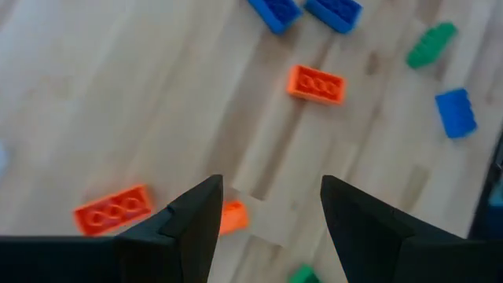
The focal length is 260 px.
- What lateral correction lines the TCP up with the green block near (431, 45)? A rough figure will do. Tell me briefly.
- 9 inches to the right, roughly.
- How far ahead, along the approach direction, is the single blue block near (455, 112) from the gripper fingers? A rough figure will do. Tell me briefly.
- About 10 inches.
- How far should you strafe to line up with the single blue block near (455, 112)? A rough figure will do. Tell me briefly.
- 11 inches to the right or so.
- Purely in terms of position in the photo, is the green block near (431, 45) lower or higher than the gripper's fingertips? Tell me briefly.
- The green block near (431, 45) is higher in the photo.
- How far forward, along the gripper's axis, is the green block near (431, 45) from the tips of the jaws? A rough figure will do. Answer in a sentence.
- That'd be 10 inches.
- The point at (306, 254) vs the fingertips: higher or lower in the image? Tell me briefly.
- The point at (306, 254) is lower in the image.
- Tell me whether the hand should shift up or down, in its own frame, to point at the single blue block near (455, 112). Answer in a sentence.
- It's down.
